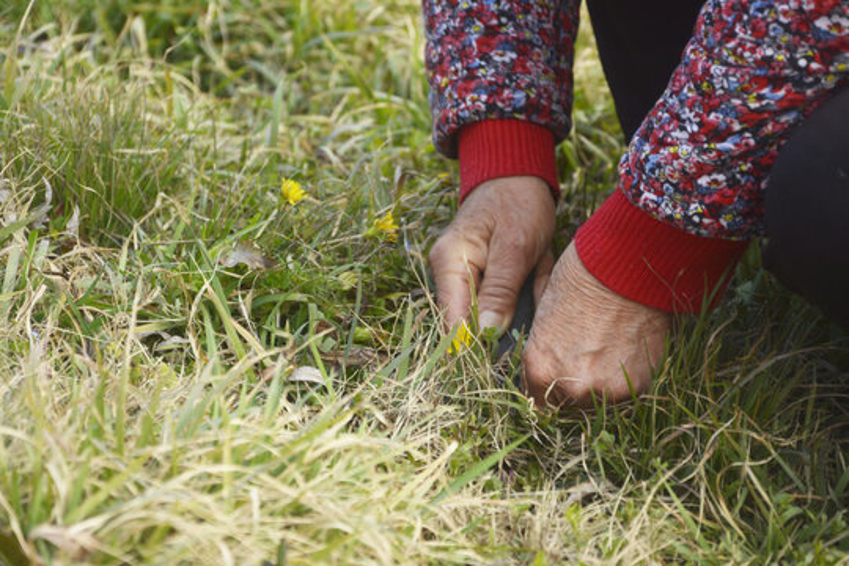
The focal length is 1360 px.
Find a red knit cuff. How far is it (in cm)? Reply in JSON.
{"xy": [654, 258], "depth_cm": 80.9}
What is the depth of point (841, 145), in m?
0.719
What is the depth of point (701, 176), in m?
0.746
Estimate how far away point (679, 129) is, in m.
0.746
